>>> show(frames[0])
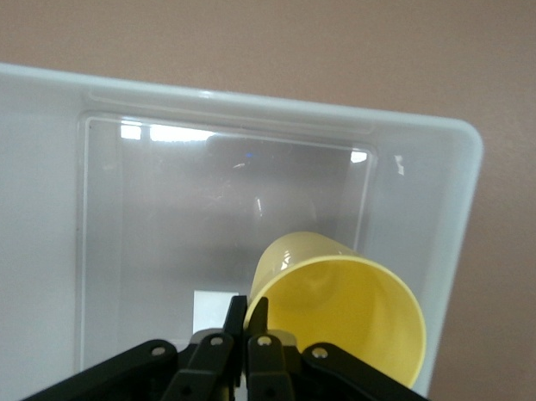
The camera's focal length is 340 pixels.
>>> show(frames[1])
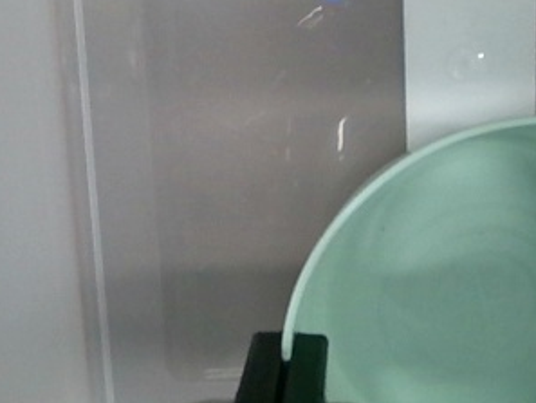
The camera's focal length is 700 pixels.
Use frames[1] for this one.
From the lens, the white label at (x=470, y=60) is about 180 millimetres away.
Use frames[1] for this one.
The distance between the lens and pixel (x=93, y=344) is 214 millimetres.
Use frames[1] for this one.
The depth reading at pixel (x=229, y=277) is 206 millimetres.
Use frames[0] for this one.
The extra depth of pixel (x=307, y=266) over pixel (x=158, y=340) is 103 millimetres.
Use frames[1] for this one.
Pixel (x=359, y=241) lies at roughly 190 millimetres from the camera.
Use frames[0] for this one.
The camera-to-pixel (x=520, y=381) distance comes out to 287 millimetres.
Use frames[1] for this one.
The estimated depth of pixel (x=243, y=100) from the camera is 190 millimetres.
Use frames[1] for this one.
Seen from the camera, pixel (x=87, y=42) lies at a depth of 188 millimetres.
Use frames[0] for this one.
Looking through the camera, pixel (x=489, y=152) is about 254 millimetres away.
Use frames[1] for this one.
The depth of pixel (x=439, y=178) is 186 millimetres.
